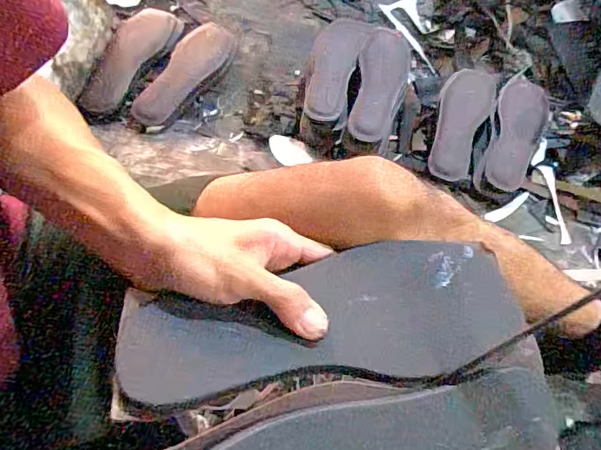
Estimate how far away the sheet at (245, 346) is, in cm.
28.2
